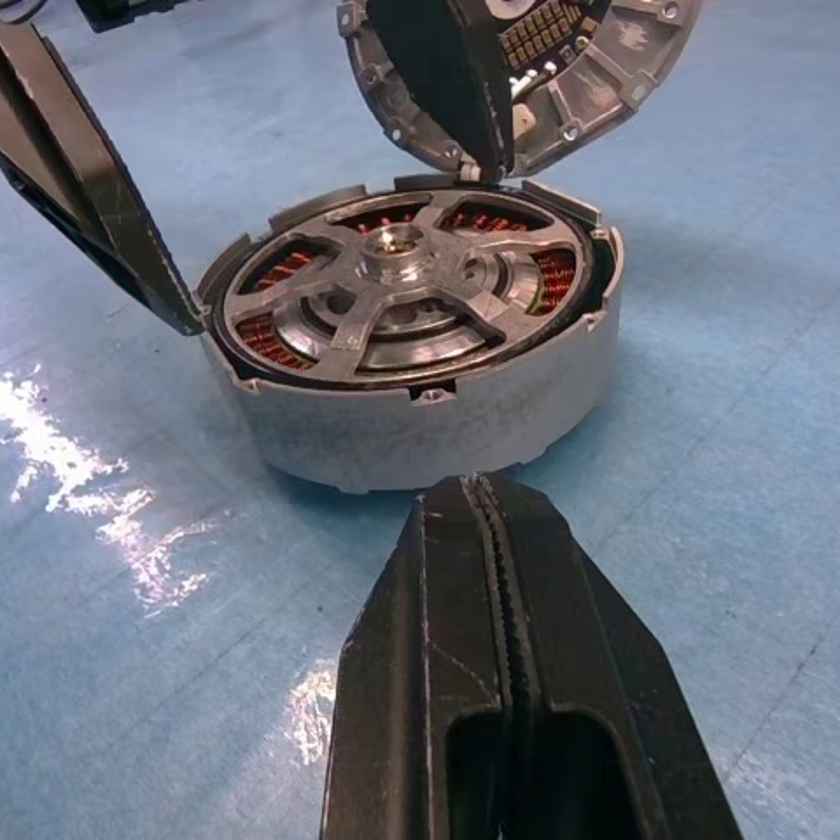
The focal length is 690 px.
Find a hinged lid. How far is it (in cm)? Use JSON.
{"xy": [609, 70], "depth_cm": 16.8}
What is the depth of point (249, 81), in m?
0.419
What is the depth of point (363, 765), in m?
0.056
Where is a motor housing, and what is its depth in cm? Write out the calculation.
Position in the image: (419, 431)
Edge pixels: (218, 365), (621, 298)
Size in pixels = √((621 - 218)² + (365 - 298)²) = 409 px
Physical size ≈ 8.4 cm
Distance = focal length · physical size / size in pixels = 690 · 8.4 / 409 = 14.2 cm
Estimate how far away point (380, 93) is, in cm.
19.7
